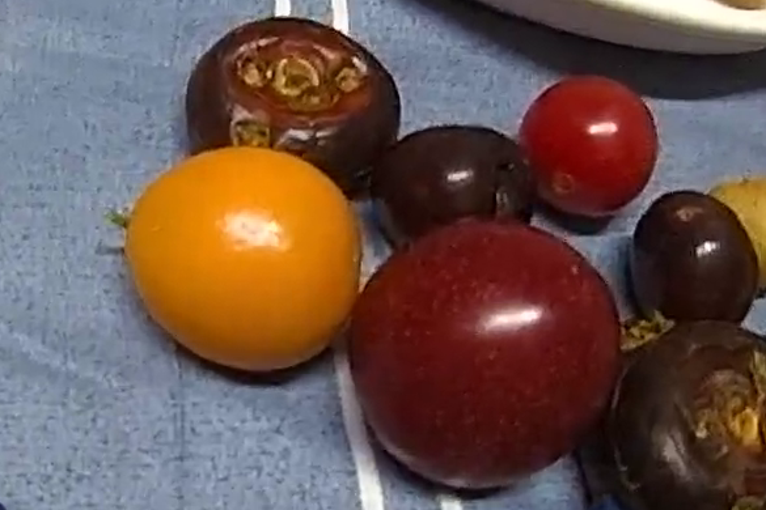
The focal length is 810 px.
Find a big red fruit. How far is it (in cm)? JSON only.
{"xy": [483, 349], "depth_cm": 10.7}
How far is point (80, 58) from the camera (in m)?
0.170
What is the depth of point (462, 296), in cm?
11.0
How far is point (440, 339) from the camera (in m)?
0.109
